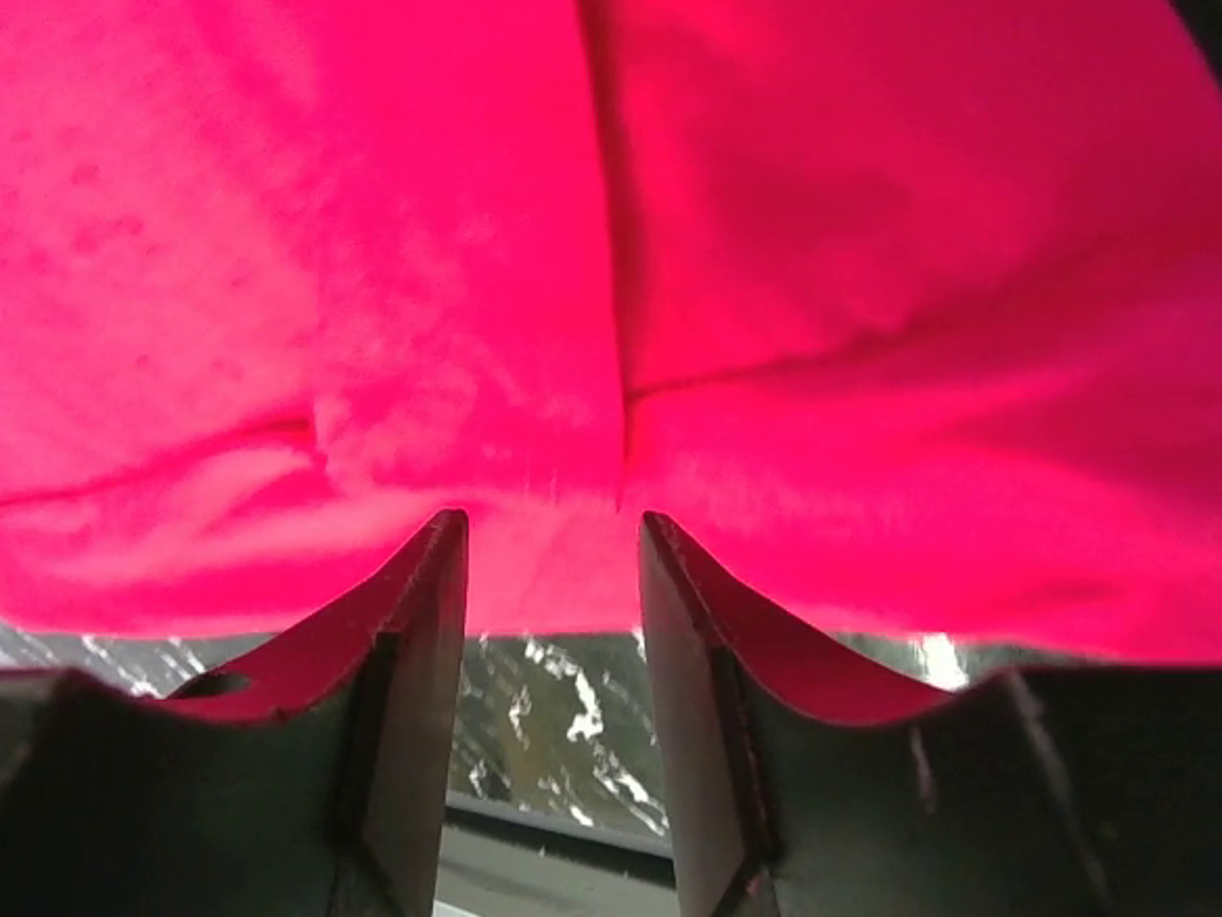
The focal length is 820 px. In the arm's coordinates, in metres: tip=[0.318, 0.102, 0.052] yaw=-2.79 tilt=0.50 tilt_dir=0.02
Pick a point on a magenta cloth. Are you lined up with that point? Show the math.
Magenta cloth: pixel (796, 235)
Going straight down, the gripper lands at: (624, 423)
Gap right in the picture ≈ 0.026 m
Gap up in the picture ≈ 0.049 m
Picture right, in the arm's axes = (cos(yaw), sin(yaw)) = (cos(-2.79), sin(-2.79)) = (-0.939, -0.344)
Picture up, in the arm's axes = (-sin(yaw), cos(yaw)) = (0.344, -0.939)
Move = gap right × picture right + gap up × picture up = 0.026 × (-0.939, -0.344) + 0.049 × (0.344, -0.939) = (-0.008, -0.055) m
Target = tip + move = (0.318, 0.102) + (-0.008, -0.055) = (0.310, 0.047) m
Length of the move = √((-0.008)² + (-0.055)²) = 0.056 m
Lined up (within 0.02 m)? 0.056 ≥ 0.02, so no
